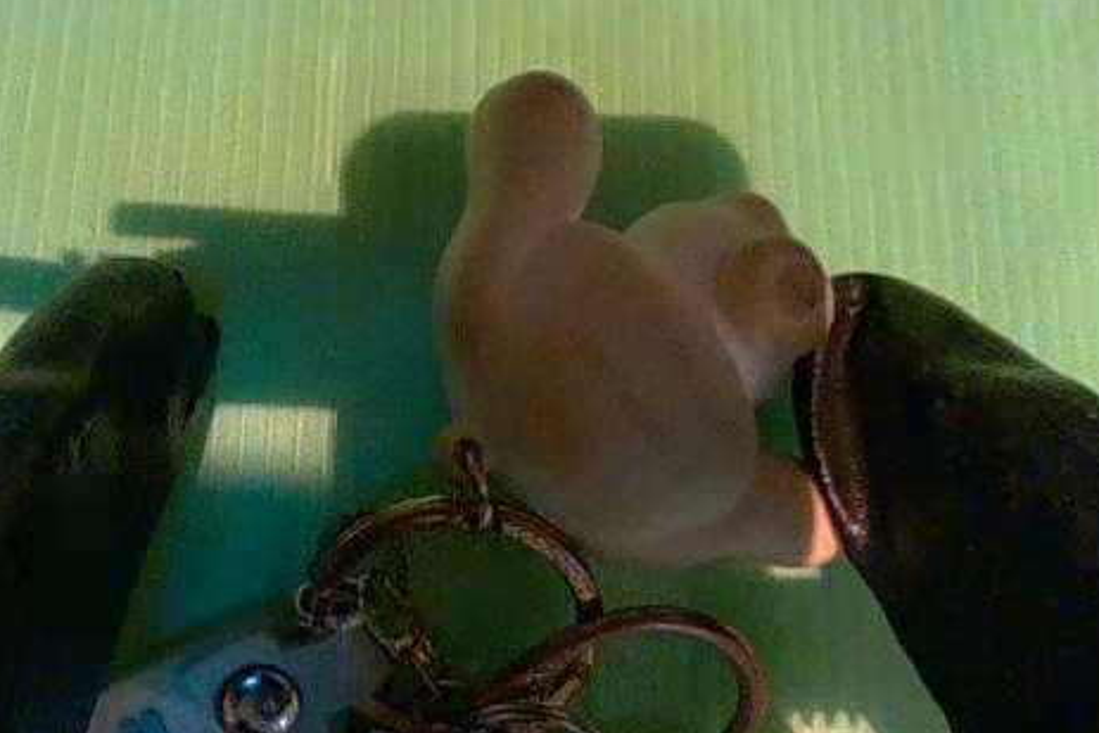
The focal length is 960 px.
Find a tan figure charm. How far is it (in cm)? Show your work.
Location: (615, 345)
Endpoints: (438, 325), (832, 314)
Apparent size = √((832 - 438)² + (325 - 314)²) = 394 px
Physical size ≈ 3.7 cm
Depth = focal length · physical size / apparent size = 960 · 3.7 / 394 = 9.0 cm
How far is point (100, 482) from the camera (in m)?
0.08
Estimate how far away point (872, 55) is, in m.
0.13
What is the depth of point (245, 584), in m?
0.10
